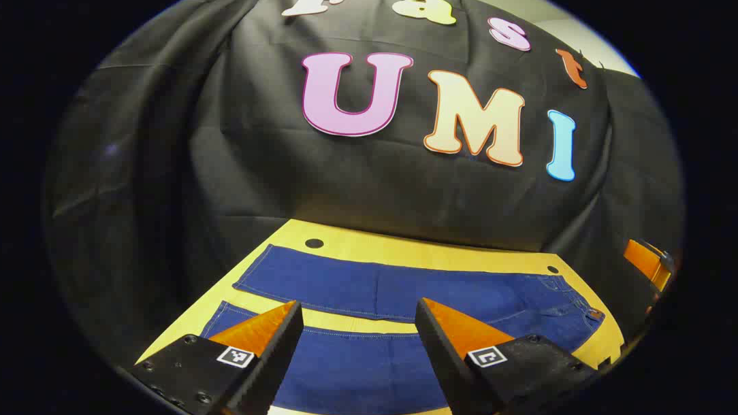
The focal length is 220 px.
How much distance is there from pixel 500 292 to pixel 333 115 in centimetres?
62.7

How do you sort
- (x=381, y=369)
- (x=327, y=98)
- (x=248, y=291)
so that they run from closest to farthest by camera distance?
(x=381, y=369), (x=248, y=291), (x=327, y=98)

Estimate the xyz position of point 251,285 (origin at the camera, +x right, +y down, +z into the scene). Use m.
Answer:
(-0.221, 0.167, 0.339)

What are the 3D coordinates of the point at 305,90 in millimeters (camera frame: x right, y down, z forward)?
(-165, -352, 475)

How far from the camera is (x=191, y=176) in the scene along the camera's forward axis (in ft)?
1.937

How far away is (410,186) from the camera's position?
0.558 metres

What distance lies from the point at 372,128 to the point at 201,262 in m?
0.901

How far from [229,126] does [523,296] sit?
0.967 m

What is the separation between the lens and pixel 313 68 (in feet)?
1.471

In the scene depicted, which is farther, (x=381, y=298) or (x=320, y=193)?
(x=320, y=193)

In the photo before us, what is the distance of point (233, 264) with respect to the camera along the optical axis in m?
0.709

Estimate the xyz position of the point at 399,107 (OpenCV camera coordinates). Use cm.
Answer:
(7.7, -28.0, 47.9)

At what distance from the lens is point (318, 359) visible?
21.8 centimetres

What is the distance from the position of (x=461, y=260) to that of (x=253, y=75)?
854 mm

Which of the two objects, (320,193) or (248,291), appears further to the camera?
(320,193)

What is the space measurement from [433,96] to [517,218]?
0.469 metres

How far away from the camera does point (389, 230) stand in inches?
24.13

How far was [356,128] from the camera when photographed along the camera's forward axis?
0.507 m

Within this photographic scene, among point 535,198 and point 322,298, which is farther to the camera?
point 535,198

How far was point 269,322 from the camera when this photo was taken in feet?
0.318

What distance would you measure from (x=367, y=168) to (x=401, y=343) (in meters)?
0.452

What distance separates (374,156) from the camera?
53.3 centimetres

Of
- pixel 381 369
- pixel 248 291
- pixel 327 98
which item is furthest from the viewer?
pixel 327 98
